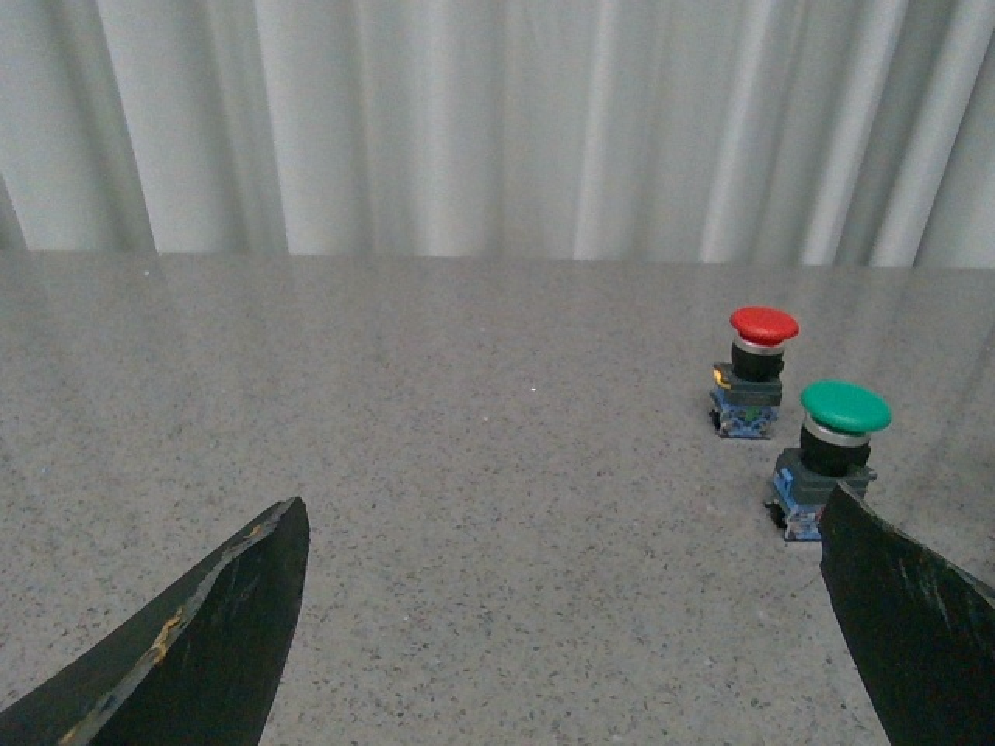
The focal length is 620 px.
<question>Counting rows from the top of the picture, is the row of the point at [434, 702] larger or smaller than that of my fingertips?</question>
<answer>Larger</answer>
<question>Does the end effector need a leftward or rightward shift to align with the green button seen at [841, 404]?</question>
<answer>Right</answer>
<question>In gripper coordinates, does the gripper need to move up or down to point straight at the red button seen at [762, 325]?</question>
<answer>Down</answer>
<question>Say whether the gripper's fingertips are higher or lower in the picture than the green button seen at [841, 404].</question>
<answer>Lower</answer>
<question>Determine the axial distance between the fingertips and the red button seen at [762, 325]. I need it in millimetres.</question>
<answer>~245 millimetres</answer>
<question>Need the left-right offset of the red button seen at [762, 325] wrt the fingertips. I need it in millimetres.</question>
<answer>Right 143 millimetres</answer>
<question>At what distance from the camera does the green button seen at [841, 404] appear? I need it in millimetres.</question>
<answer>~285 millimetres</answer>
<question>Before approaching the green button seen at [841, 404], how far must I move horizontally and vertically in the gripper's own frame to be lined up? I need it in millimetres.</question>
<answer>Right 151 millimetres and down 82 millimetres</answer>
